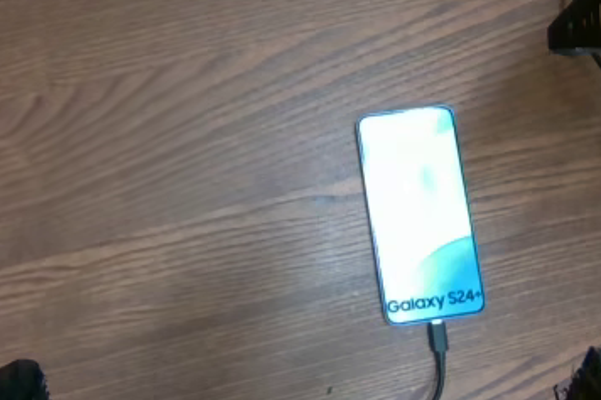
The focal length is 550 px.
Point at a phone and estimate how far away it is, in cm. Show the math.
Location: (407, 139)
Endpoints: (402, 110), (436, 317)
Apparent size = √((436 − 402)² + (317 − 110)²) = 210 px
Actual size ≈ 15.5 cm
Distance = focal length × actual size / apparent size = 550 × 15.5 / 210 = 40.6 cm
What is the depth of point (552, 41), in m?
0.293
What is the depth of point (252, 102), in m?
0.420
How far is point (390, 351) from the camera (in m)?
0.402
